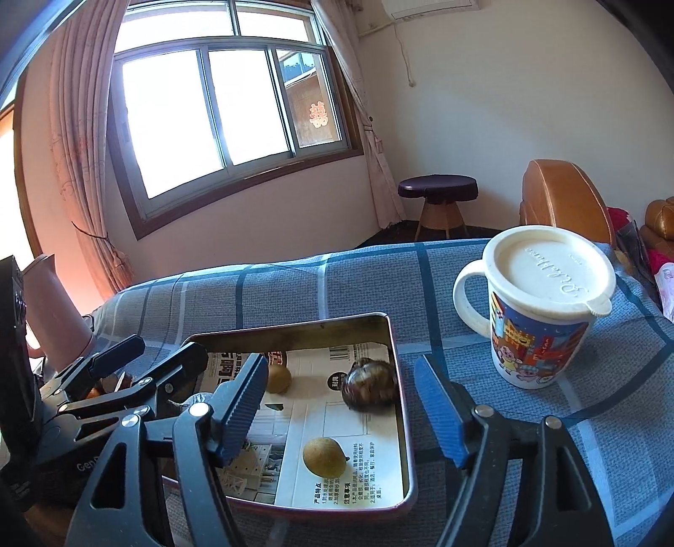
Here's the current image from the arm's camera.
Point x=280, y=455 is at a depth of 6 inches.
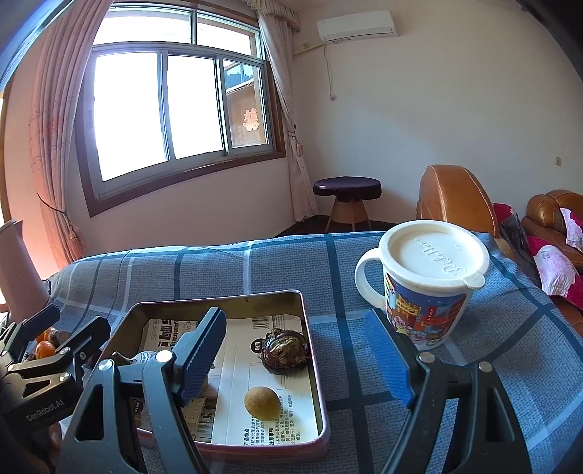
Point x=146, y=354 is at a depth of 6 inches.
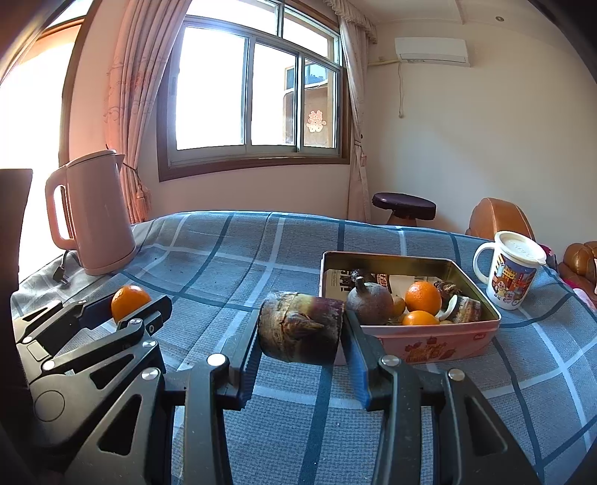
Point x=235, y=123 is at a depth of 51 inches.
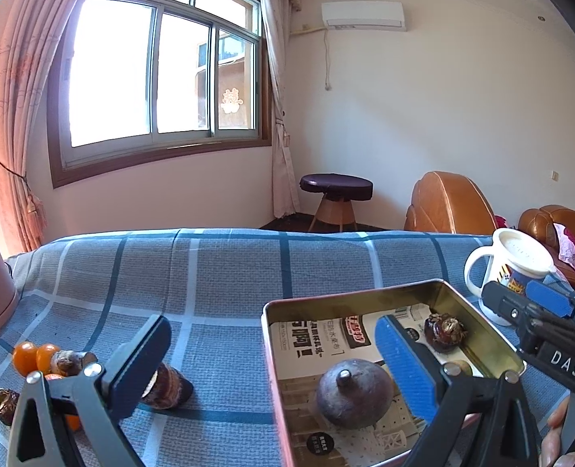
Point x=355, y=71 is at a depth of 76 inches.
